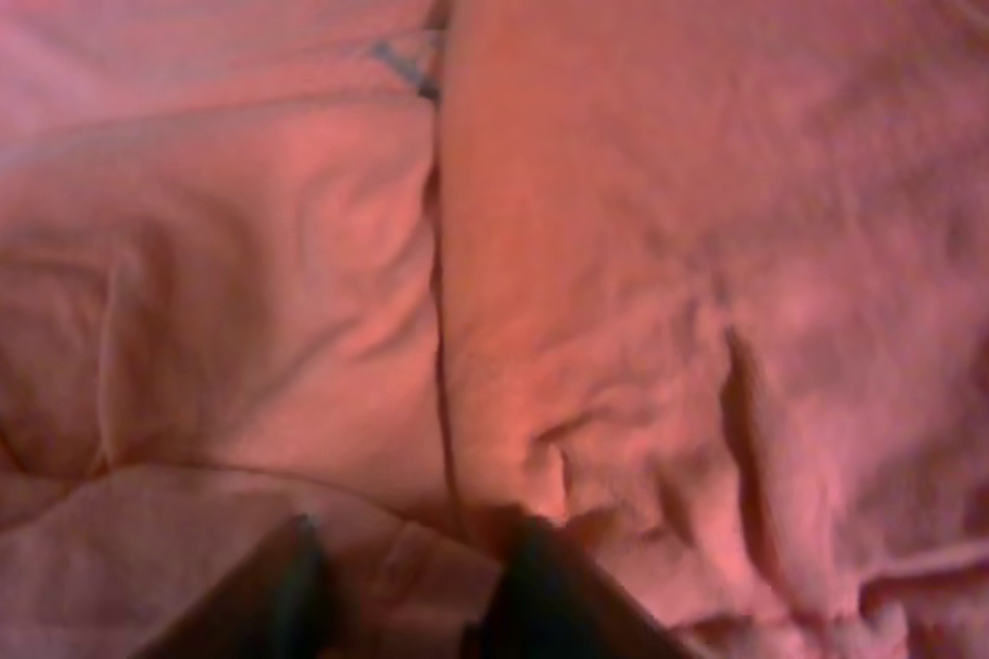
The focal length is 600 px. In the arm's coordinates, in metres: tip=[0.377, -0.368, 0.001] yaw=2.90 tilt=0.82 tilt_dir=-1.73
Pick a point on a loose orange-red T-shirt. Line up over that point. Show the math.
Loose orange-red T-shirt: at (200, 275)
Where the gripper would land: (414, 546)
Gap right in the image: about -0.046 m
Gap up in the image: about 0.053 m
Image right, in the arm's axes = (cos(yaw), sin(yaw)) = (cos(2.90), sin(2.90)) = (-0.971, 0.239)
Image up, in the arm's axes = (-sin(yaw), cos(yaw)) = (-0.239, -0.971)
Move = gap right * image right + gap up * image up = -0.046 * (-0.971, 0.239) + 0.053 * (-0.239, -0.971) = (0.032, -0.062) m
Target = tip + move = (0.377, -0.368) + (0.032, -0.062) = (0.409, -0.430) m
Length of the move = sqrt(0.032^2 + (-0.062)^2) = 0.070 m
Lined up before moving (within 0.02 m)? 0.070 >= 0.02, so no
